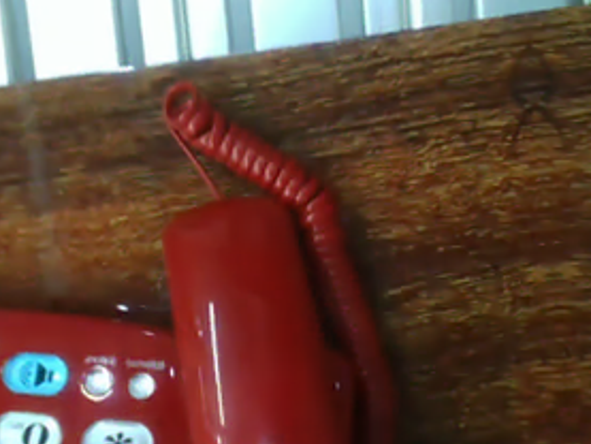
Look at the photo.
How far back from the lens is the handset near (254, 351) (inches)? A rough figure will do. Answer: Around 12 in.
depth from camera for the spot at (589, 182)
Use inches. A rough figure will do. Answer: Around 14 in.
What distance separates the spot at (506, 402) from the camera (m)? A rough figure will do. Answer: Around 0.35 m.
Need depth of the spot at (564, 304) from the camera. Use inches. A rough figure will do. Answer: Around 14 in.
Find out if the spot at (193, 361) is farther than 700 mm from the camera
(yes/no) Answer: No.
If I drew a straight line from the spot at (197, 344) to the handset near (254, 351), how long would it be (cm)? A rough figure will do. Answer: Around 2 cm.
